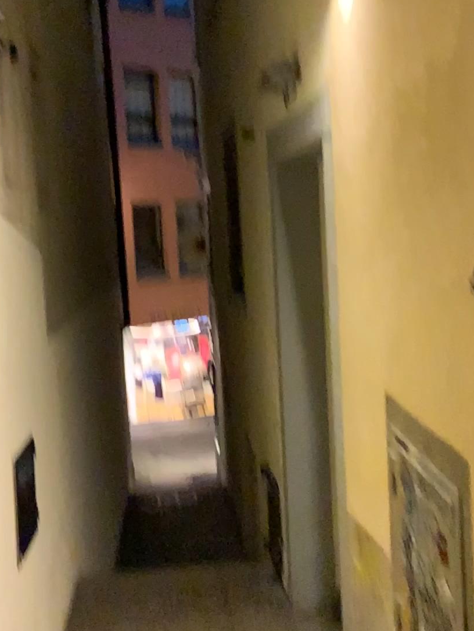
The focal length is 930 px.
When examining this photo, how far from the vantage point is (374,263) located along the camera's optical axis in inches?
118

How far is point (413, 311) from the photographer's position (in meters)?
2.43

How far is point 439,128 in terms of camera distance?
2169 mm

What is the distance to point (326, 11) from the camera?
3853 mm

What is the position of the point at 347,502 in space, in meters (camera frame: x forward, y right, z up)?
(3.62, 0.44, -0.74)

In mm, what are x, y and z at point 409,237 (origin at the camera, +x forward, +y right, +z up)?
(2465, 462, 211)

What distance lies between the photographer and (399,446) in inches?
103

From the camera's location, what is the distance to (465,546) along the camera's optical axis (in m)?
2.10

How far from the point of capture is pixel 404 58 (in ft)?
8.05

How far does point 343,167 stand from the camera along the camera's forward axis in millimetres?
3418

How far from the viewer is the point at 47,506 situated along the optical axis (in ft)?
16.1
